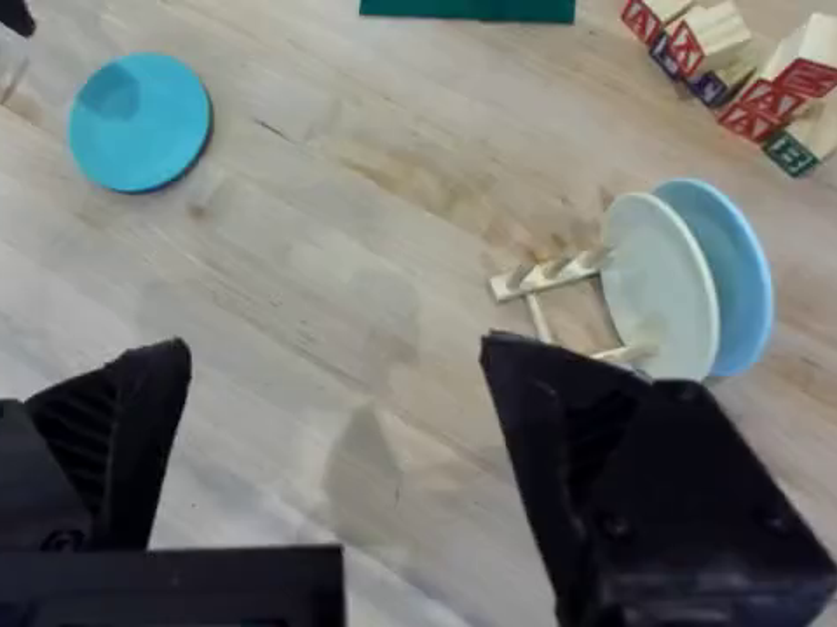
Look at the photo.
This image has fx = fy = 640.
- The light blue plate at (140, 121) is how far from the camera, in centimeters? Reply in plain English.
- The depth of the light blue plate at (140, 121) is 49.8 centimeters.
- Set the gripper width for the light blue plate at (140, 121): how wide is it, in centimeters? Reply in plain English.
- The width across the light blue plate at (140, 121) works out to 11.4 centimeters.
